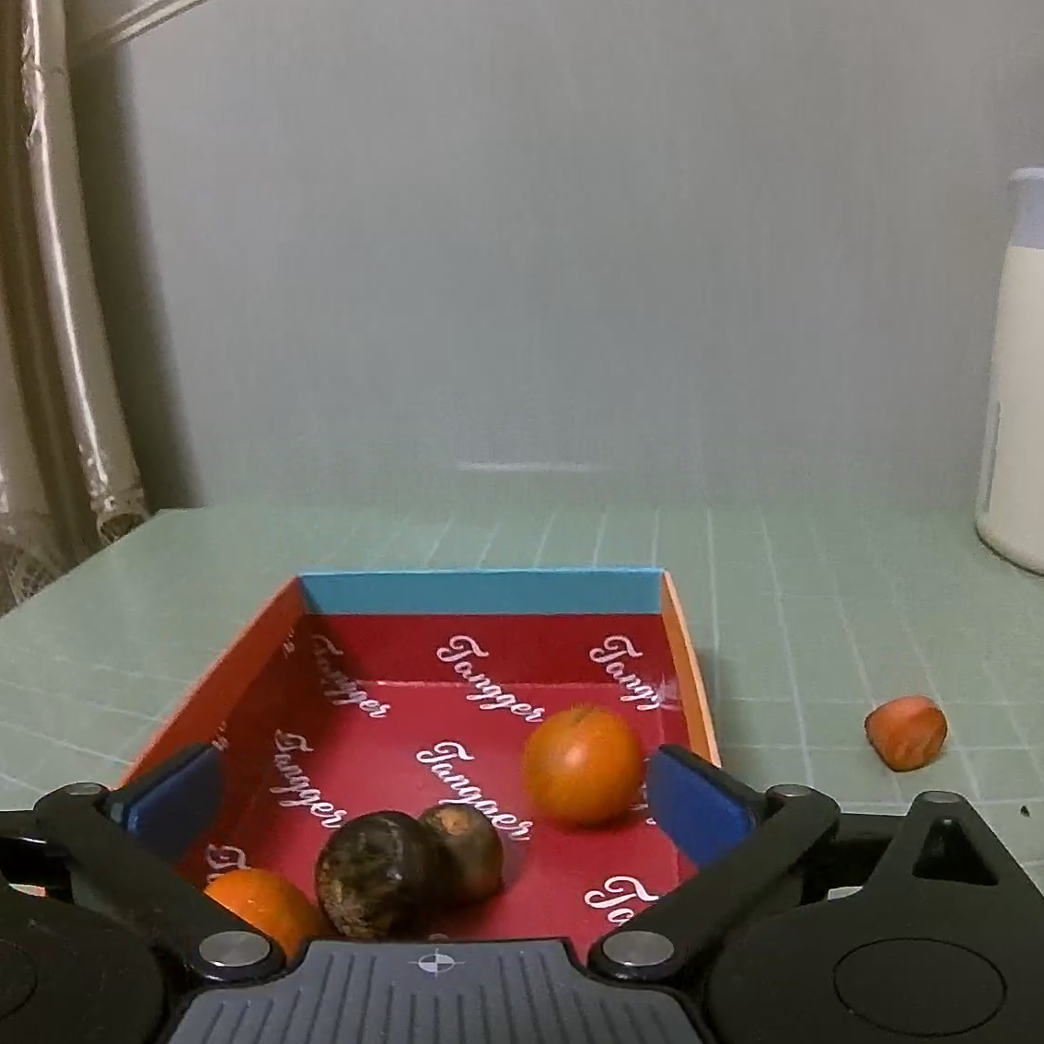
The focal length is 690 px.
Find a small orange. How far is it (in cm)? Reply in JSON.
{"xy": [583, 756], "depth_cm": 21.6}
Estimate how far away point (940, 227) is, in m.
0.358
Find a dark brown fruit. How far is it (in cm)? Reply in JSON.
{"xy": [470, 840], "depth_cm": 19.9}
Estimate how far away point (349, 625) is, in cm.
31.9
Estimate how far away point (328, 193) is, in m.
0.525
